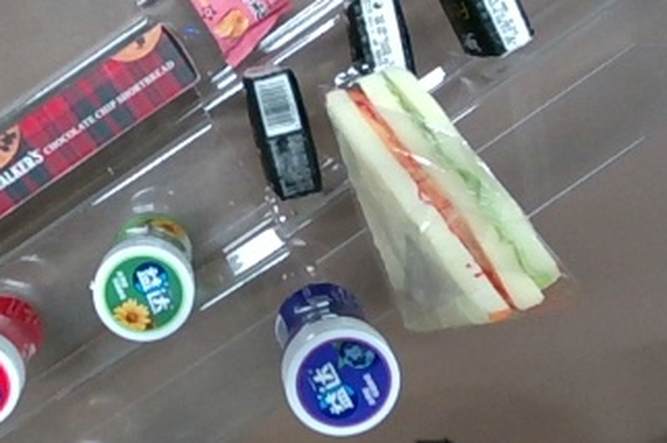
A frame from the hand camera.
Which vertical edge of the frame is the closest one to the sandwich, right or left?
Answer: Right
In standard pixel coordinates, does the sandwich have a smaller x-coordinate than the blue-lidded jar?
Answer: No
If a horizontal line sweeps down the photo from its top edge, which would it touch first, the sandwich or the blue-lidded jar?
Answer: The sandwich
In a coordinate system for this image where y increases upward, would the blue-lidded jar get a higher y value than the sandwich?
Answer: No
